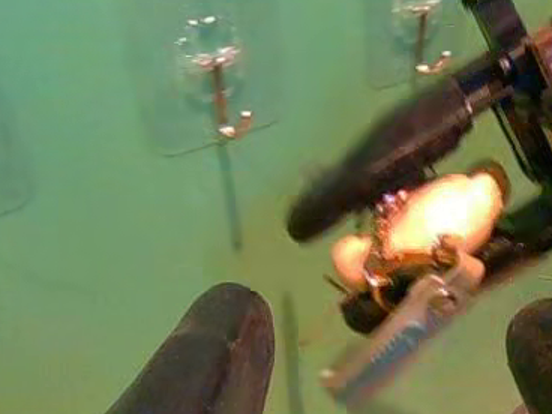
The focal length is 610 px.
Measured from the camera, the closer of the pale rounded fob at column 438, row 212 and the spot at column 27, row 92 is the pale rounded fob at column 438, row 212.
By my estimate, the spot at column 69, row 320 is 218 millimeters from the camera.
The spot at column 273, row 93 appears at a camera distance of 225 millimeters.
The camera sees the spot at column 102, row 207 at a depth of 209 millimeters.
The distance separating the pale rounded fob at column 438, row 212 and the spot at column 273, row 93 is roughly 93 millimeters.
From the spot at column 495, row 48 to the spot at column 27, row 92 it is 130 millimeters.
From where the picture was taken, the spot at column 288, row 96 is about 229 millimeters away.
The camera depth at the spot at column 248, row 317 is 87 millimeters.
